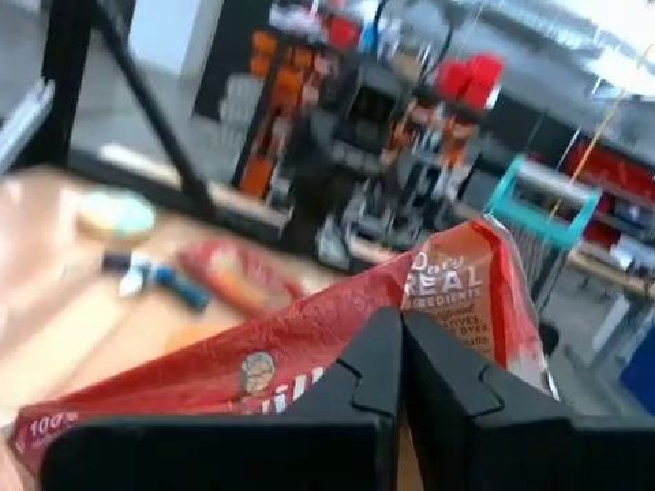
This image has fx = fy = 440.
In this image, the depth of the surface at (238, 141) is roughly 8.9 feet.
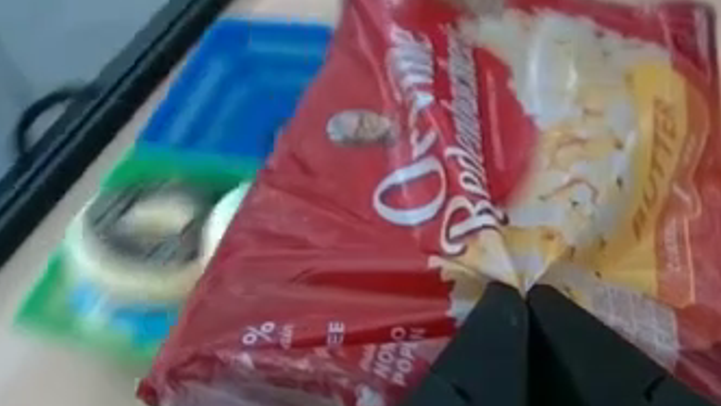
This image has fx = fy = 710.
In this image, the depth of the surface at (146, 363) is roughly 1.3 feet.
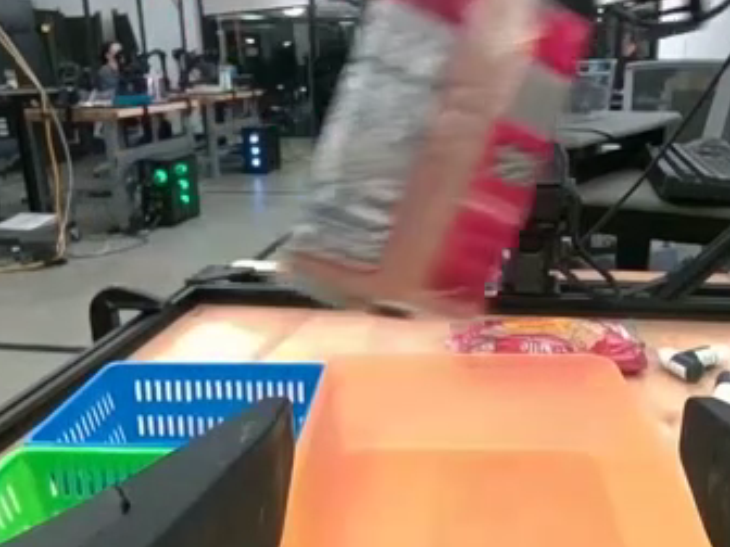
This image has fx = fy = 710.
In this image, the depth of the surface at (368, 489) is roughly 1.4 feet.
